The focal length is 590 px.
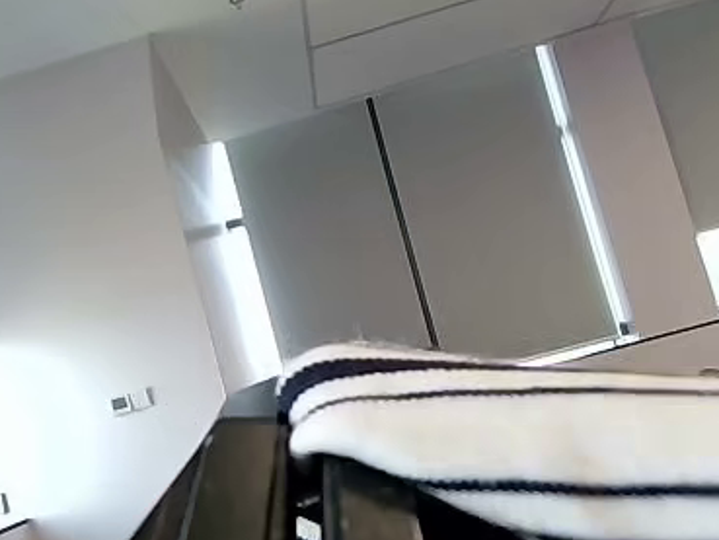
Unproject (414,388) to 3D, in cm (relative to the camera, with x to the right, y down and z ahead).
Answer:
(0.7, 1.5, 7.6)

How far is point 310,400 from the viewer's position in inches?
3.02

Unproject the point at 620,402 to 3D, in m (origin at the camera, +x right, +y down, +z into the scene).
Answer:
(0.032, 0.016, 0.072)

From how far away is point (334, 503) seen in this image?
2.48 inches

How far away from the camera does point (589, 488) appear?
0.217 feet

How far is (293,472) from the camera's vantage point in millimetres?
71

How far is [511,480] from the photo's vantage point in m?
0.067

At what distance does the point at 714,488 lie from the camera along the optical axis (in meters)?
0.064

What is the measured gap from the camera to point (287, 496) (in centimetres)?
6.5

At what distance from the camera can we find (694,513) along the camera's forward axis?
0.064 metres

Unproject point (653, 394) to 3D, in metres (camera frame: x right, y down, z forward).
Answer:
(0.036, 0.015, 0.073)

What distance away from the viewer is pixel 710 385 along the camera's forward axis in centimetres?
7.7
